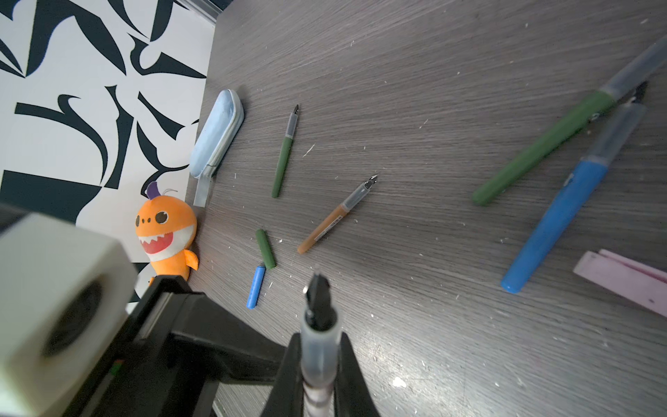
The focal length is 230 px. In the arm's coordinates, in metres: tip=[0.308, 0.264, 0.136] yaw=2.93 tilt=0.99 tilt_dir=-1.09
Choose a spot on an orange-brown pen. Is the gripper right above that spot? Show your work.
Orange-brown pen: at (334, 216)
Spot straight below the gripper: (431, 310)
Error right in the image ~ -0.086 m
Error up in the image ~ 0.079 m
Image right, in the arm's axes = (cos(yaw), sin(yaw)) = (cos(2.93), sin(2.93)) = (-0.978, 0.210)
Image up, in the arm's axes = (-sin(yaw), cos(yaw)) = (-0.210, -0.978)
Move = error right * image right + error up * image up = -0.086 * (-0.978, 0.210) + 0.079 * (-0.210, -0.978) = (0.068, -0.095) m
Target = tip + move = (0.308, 0.264) + (0.068, -0.095) = (0.376, 0.169) m
Length of the move = sqrt(0.068**2 + (-0.095)**2) = 0.117 m
Lined up (within 0.02 m)? 0.117 >= 0.02, so no
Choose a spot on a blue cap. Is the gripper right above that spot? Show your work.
Blue cap: at (255, 287)
Spot straight below the gripper: (431, 310)
Error right in the image ~ -0.232 m
Error up in the image ~ 0.005 m
Image right, in the arm's axes = (cos(yaw), sin(yaw)) = (cos(2.93), sin(2.93)) = (-0.978, 0.210)
Image up, in the arm's axes = (-sin(yaw), cos(yaw)) = (-0.210, -0.978)
Move = error right * image right + error up * image up = -0.232 * (-0.978, 0.210) + 0.005 * (-0.210, -0.978) = (0.226, -0.054) m
Target = tip + move = (0.308, 0.264) + (0.226, -0.054) = (0.534, 0.210) m
Length of the move = sqrt(0.226**2 + (-0.054)**2) = 0.232 m
Lined up (within 0.02 m)? 0.232 >= 0.02, so no
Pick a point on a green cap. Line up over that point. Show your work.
Green cap: at (265, 248)
Spot straight below the gripper: (431, 310)
Error right in the image ~ -0.209 m
Error up in the image ~ 0.054 m
Image right, in the arm's axes = (cos(yaw), sin(yaw)) = (cos(2.93), sin(2.93)) = (-0.978, 0.210)
Image up, in the arm's axes = (-sin(yaw), cos(yaw)) = (-0.210, -0.978)
Move = error right * image right + error up * image up = -0.209 * (-0.978, 0.210) + 0.054 * (-0.210, -0.978) = (0.193, -0.097) m
Target = tip + move = (0.308, 0.264) + (0.193, -0.097) = (0.501, 0.167) m
Length of the move = sqrt(0.193**2 + (-0.097)**2) = 0.216 m
Lined up already (within 0.02 m)? 0.216 >= 0.02, so no
